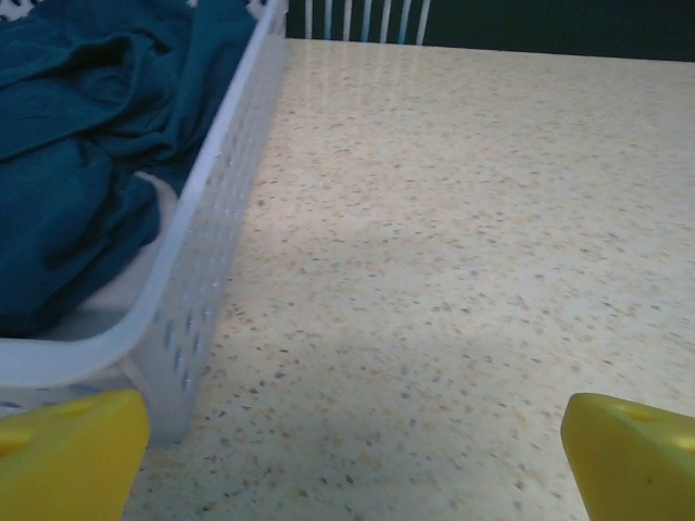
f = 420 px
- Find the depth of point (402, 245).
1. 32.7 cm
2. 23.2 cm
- 2.
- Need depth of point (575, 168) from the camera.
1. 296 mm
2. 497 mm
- 1.
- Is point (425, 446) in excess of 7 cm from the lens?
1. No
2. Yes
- 2.
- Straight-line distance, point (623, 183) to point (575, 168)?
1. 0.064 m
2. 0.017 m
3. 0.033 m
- 3.
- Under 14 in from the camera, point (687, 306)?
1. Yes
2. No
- 1.
